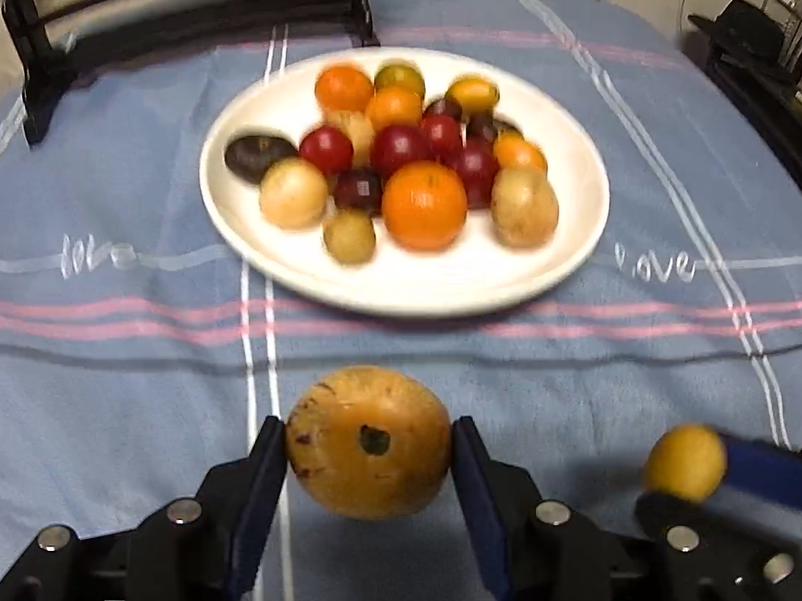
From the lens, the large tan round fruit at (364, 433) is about 0.112 meters away.
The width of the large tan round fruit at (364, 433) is 0.043 meters.
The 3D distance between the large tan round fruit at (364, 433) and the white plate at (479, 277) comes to 0.150 meters.
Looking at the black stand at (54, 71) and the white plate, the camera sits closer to the white plate.
